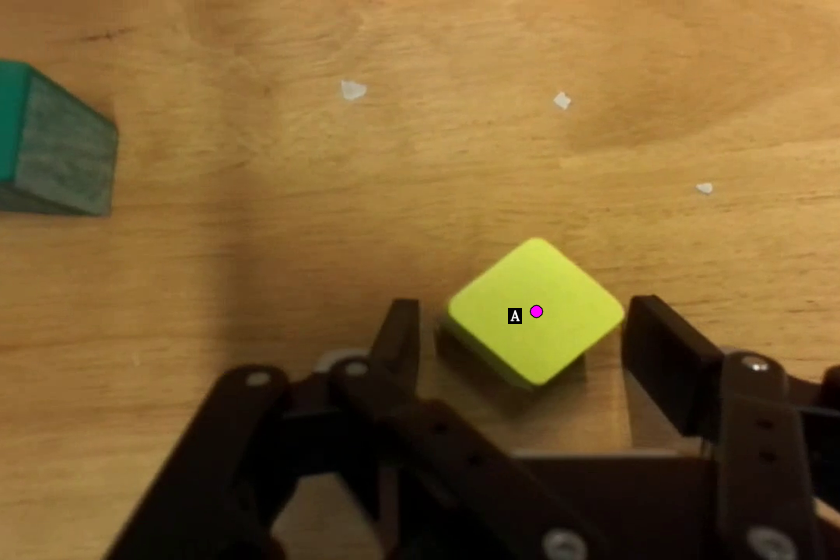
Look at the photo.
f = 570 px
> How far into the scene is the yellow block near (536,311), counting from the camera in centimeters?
16.4
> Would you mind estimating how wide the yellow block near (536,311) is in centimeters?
4.0
